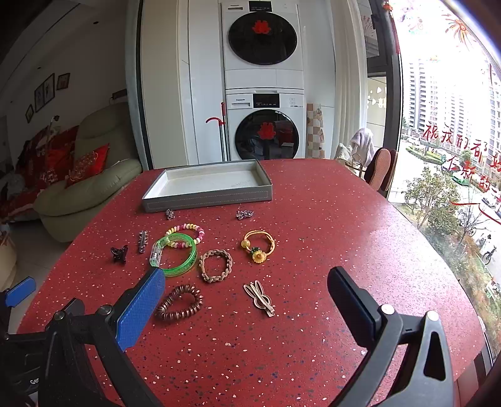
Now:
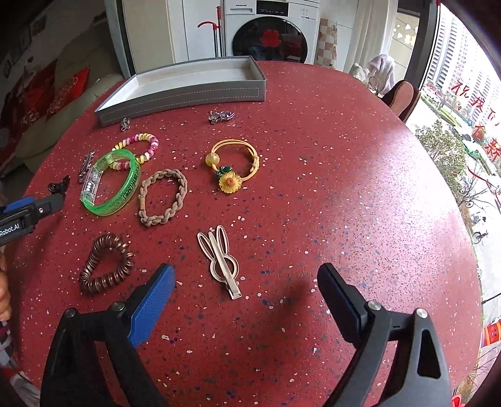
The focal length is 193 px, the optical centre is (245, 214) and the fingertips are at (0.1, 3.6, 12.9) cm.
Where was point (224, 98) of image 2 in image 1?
[244, 199]
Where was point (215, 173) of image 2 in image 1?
[249, 251]
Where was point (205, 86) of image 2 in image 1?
[231, 191]
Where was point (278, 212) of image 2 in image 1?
[289, 270]
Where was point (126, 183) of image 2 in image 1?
[190, 257]
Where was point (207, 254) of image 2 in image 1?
[251, 295]
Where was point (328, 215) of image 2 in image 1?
[320, 269]
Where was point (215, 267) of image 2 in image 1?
[257, 302]
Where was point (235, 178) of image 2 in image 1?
[262, 254]
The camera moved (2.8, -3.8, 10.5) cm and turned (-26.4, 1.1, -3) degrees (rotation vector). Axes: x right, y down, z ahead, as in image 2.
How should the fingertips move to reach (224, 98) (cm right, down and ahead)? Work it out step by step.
Same point in image 1: (244, 199)
Lens distortion: too large to triangulate
Estimated depth ~ 25.0 cm
Right of the camera ~ -3.1 cm
Down from the camera ~ -17.3 cm
Offset = (right, down, depth) - fingertips = (-3.1, -17.3, 25.0) - (0.1, 3.6, 12.9) = (-3.2, -20.9, 12.1) cm
Would the fingertips close on that exact spot? no
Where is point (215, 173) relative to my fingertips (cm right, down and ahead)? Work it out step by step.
Same point in image 1: (249, 251)
Lens distortion: small
With the camera's turn undone = (249, 251) rotated by (26.4, -1.1, 3) degrees = (246, 160)
Parallax in x = 246 - 215 = 31 px
Pixels from centre = 246 - 245 = 1 px
Depth = (focal length * move right - pixels from centre * move ahead) / parallax = (193 * 2.8 - 1 * 10.5) / 31 = (540.4 - 10.5) / 31 = 529.9 / 31 = 17.1 cm
Right of the camera = (x - centre x) * depth / focal length = (215 - 245) * 17.1 / 193 = -2.7 cm
Down from the camera = (y - centre y) * depth / focal length = (173 - 214) * 17.1 / 193 = -3.6 cm
Offset = (right, down, depth) - fingertips = (-2.7, -3.6, 17.1) - (0.1, 3.6, 12.9) = (-2.8, -7.2, 4.2) cm
Would the fingertips close on that exact spot? no
